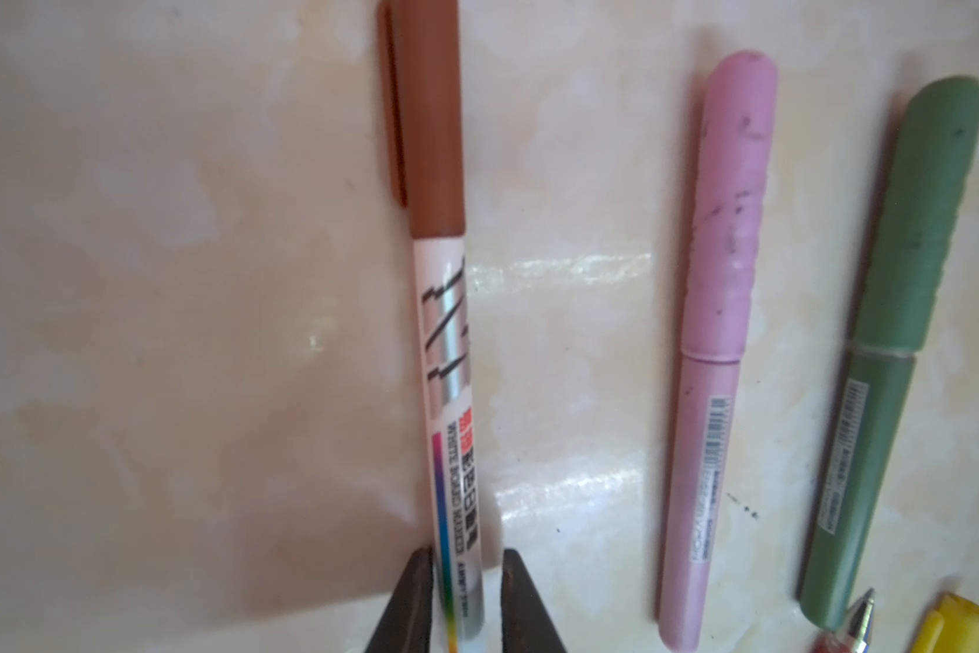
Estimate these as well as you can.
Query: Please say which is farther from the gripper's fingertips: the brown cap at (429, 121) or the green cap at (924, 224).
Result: The green cap.
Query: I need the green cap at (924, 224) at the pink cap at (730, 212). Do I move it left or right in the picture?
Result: Left.
